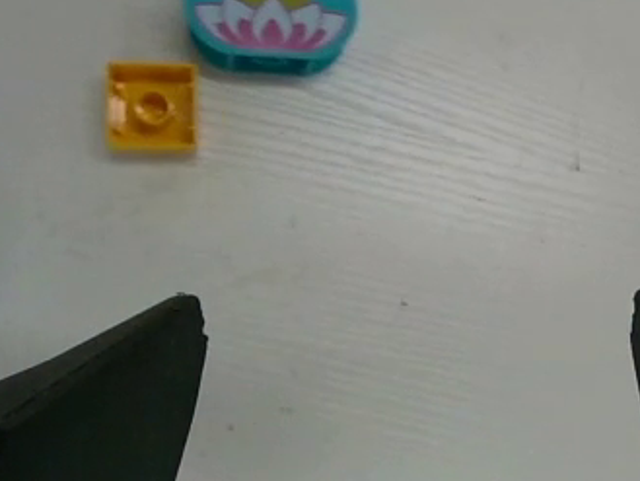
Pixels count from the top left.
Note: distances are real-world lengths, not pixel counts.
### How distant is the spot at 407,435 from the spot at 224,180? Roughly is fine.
130 millimeters

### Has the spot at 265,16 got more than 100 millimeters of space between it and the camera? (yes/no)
yes

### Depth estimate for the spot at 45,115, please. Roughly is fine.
309 millimeters

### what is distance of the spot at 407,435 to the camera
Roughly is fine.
324 millimeters

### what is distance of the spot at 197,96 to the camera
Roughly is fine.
291 millimeters

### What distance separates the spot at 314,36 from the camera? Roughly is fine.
289 millimeters

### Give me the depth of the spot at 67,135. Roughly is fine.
310 millimeters

